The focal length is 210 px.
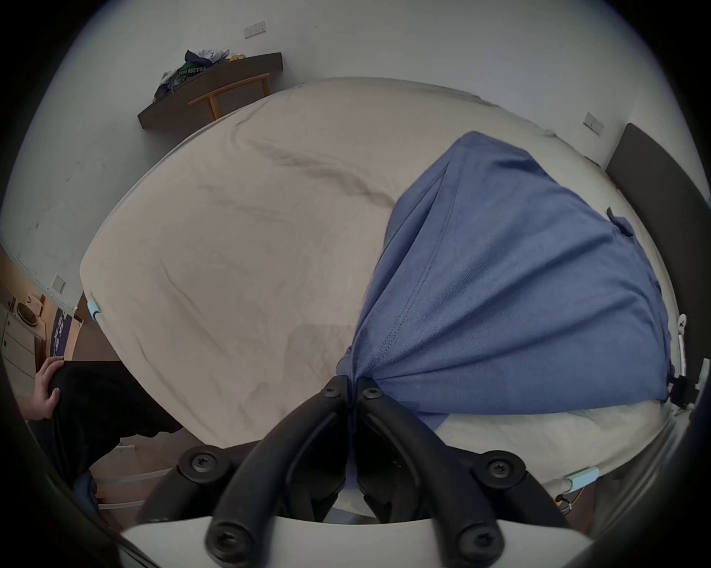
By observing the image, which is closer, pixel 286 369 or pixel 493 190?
pixel 286 369

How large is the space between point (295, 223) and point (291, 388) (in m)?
0.138

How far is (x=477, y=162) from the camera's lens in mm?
196

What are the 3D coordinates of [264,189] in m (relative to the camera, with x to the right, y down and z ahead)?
(-0.104, -0.111, 0.212)

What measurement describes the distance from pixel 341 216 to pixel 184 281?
0.537 ft

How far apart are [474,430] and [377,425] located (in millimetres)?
98

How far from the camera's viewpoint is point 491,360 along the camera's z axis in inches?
4.65

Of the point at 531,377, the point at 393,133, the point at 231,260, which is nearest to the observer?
the point at 531,377

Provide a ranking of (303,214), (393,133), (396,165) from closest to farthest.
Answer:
(303,214)
(396,165)
(393,133)

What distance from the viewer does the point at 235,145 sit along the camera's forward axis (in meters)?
0.301

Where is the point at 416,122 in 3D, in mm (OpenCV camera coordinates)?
(125, -338, 342)

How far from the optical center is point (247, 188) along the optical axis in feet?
0.707

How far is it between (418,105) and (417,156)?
0.401 meters

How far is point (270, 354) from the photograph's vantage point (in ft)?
0.440

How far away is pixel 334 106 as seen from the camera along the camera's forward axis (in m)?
0.409

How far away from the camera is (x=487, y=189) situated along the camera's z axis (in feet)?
0.580

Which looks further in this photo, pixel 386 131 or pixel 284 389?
pixel 386 131

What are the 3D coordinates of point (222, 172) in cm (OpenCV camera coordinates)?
(-20.1, -17.1, 24.7)

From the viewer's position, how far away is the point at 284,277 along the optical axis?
0.155m

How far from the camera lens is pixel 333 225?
0.590ft

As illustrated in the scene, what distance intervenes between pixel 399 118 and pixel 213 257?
0.444 meters

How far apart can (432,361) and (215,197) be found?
0.952 feet

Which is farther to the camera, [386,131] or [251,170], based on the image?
[386,131]
